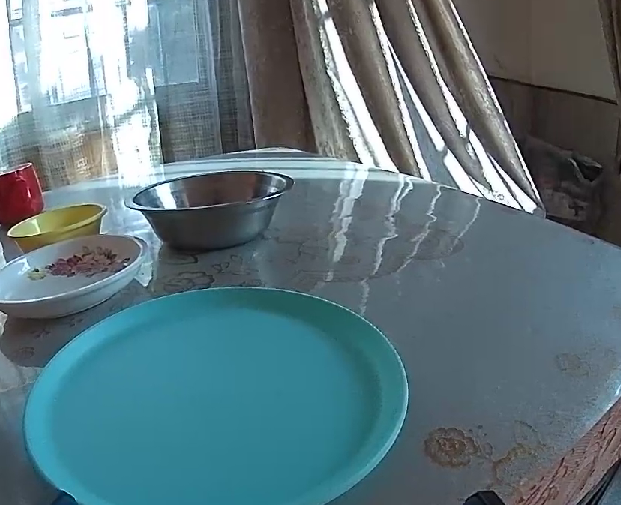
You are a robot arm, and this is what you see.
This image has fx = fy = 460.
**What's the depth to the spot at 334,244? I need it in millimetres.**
448

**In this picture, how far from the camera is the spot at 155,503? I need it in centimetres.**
15.6

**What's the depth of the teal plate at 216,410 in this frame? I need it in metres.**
0.212

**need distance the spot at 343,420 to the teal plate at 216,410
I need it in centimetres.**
6.3

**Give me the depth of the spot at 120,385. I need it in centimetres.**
22.7

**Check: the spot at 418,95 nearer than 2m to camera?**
Yes.

